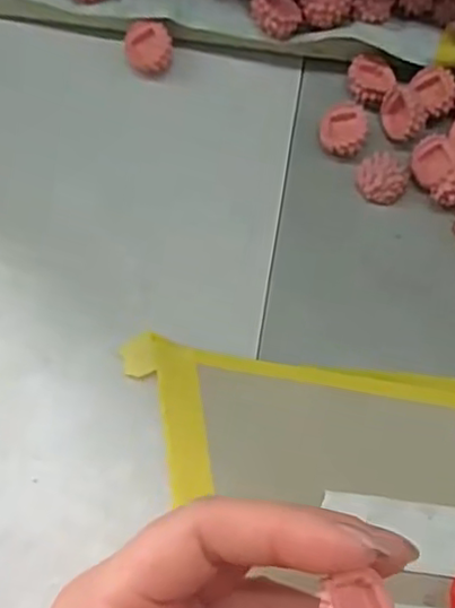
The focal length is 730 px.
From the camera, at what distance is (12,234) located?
29.4 centimetres

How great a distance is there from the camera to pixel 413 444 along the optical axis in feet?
0.849

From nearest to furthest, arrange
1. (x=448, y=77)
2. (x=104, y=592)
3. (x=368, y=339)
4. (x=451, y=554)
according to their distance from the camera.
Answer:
(x=104, y=592) < (x=451, y=554) < (x=368, y=339) < (x=448, y=77)

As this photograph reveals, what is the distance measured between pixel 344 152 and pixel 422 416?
111 millimetres

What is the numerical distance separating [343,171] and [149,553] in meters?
0.185

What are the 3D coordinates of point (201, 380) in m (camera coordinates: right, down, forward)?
(-0.010, 0.029, 0.268)

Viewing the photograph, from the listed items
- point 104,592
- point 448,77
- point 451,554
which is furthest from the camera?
point 448,77

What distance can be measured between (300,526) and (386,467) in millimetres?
92

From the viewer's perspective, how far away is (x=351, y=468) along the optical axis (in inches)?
10.02

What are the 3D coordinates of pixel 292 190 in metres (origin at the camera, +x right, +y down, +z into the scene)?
(0.026, -0.044, 0.303)

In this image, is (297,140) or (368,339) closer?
(368,339)

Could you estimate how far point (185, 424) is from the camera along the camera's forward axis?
261 millimetres

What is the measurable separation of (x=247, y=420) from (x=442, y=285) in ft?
0.301

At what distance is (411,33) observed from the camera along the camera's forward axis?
313mm

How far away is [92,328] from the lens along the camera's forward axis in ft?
0.900

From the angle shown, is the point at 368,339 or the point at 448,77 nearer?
the point at 368,339

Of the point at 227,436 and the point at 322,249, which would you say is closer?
the point at 227,436

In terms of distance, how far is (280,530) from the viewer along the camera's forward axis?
0.172 meters

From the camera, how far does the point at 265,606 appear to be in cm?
19.6

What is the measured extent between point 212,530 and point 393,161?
0.582 feet

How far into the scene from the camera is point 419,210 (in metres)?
0.299

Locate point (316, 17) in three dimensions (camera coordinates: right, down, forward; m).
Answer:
(0.035, -0.108, 0.305)

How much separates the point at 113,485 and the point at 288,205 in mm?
130
